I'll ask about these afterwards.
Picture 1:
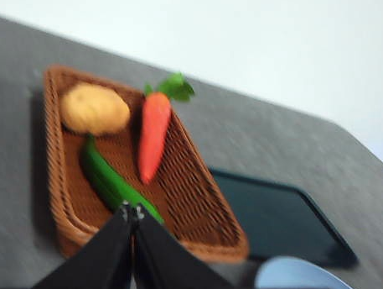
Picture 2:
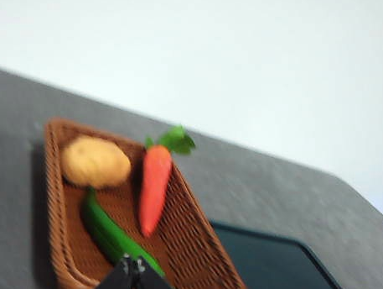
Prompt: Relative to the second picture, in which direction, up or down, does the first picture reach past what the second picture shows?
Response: Down

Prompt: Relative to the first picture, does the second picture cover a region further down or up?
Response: Up

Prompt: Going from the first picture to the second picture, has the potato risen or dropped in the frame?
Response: Dropped

